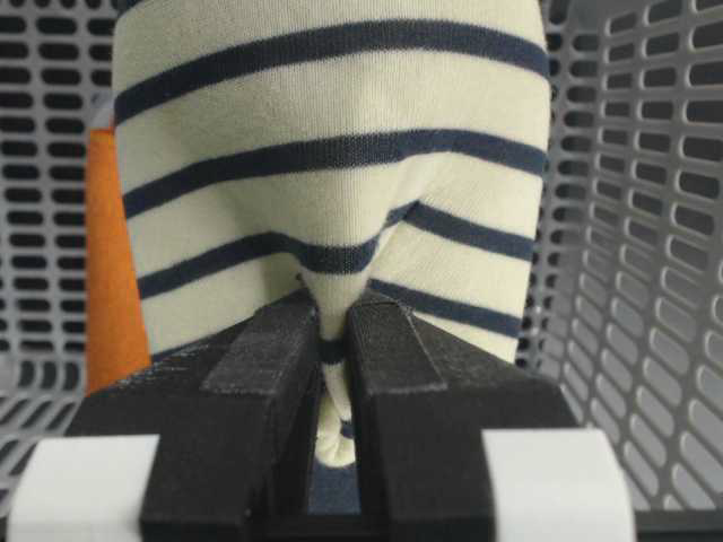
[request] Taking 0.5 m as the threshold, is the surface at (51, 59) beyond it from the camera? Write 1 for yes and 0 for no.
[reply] 0
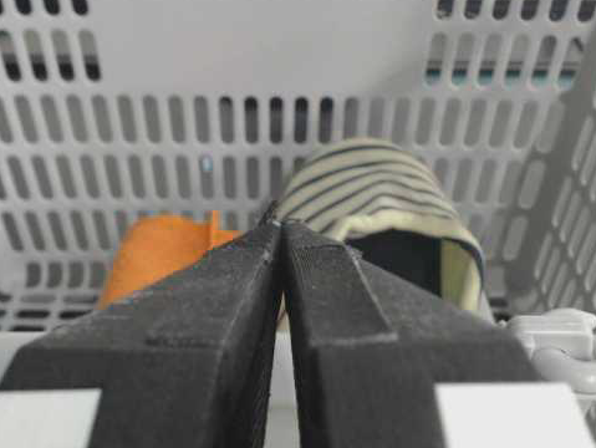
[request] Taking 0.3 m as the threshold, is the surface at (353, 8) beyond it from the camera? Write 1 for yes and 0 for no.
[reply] 1
